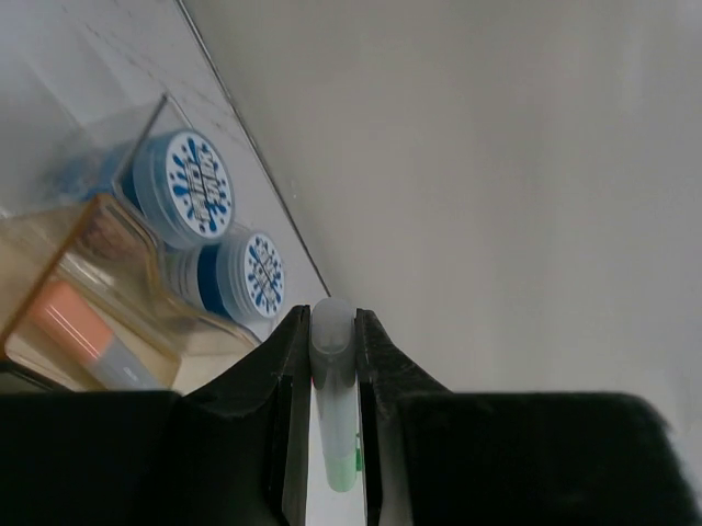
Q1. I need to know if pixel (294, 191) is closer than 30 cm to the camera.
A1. No.

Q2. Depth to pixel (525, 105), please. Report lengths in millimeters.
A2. 385 mm or so.

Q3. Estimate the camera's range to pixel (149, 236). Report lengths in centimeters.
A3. The depth is 21.0 cm.

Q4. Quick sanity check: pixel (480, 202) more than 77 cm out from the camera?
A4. No.

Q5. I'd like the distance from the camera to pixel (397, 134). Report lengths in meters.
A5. 0.428 m, roughly.

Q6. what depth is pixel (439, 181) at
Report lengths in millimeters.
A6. About 462 mm from the camera.

